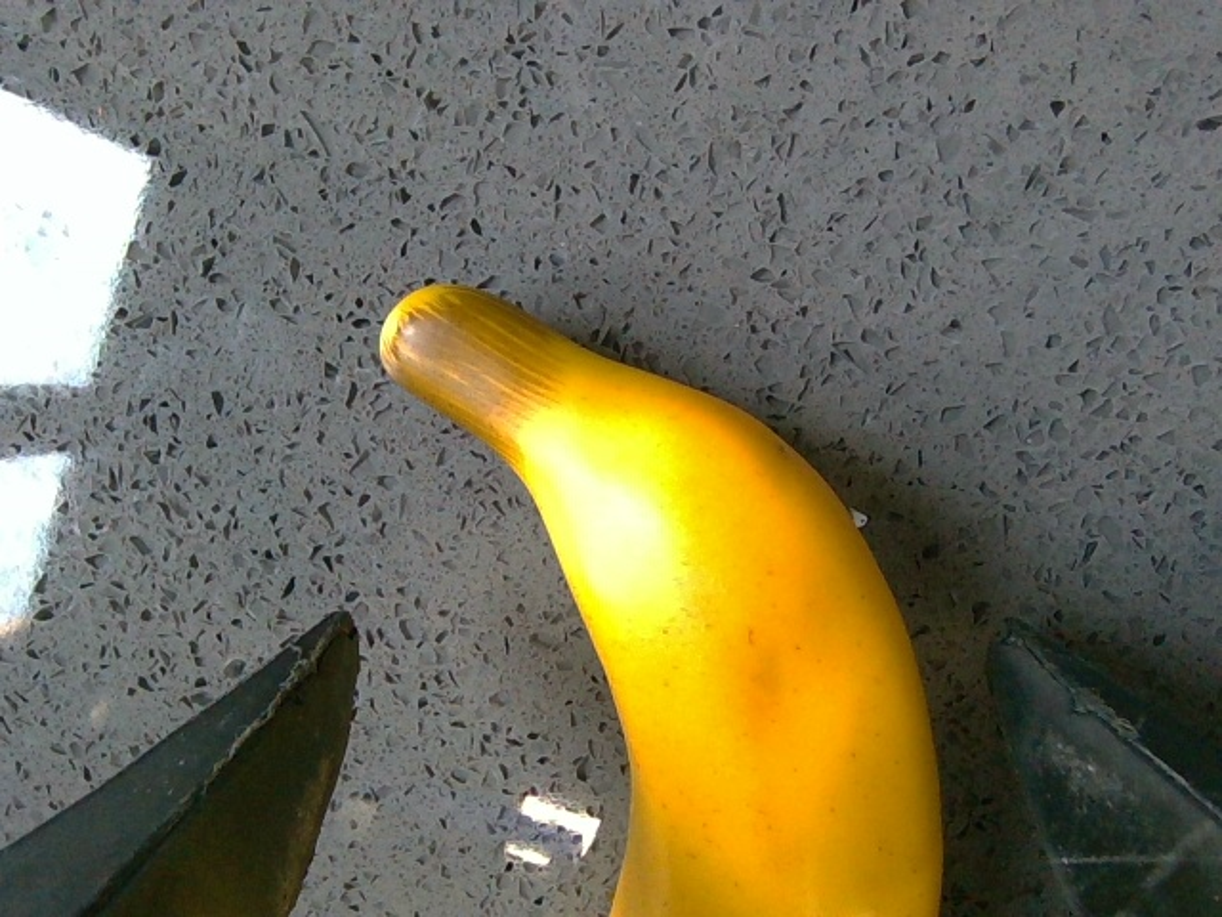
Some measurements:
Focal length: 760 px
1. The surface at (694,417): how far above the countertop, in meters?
Measured up from the countertop, the surface at (694,417) is at 0.024 m.
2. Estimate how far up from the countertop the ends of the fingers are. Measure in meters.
To bring its tips level with the countertop, the hand must descend 0.020 m.
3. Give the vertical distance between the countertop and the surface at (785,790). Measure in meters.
The surface at (785,790) is 0.037 m above the countertop.
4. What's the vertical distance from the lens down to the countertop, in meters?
The camera is 0.118 m above the countertop.
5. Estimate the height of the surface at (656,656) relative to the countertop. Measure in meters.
The surface at (656,656) is 0.033 m above the countertop.
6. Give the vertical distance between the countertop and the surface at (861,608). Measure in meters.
Relative to the countertop, the height of the surface at (861,608) is 0.032 m.
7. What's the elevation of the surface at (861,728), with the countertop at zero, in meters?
The surface at (861,728) is 0.035 m above the countertop.
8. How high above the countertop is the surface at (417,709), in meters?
The surface at (417,709) is 0.000 m above the countertop.
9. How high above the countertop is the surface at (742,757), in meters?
Measured up from the countertop, the surface at (742,757) is at 0.036 m.
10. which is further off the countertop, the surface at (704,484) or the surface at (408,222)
Of the surface at (704,484) and the surface at (408,222), the surface at (704,484) is higher.
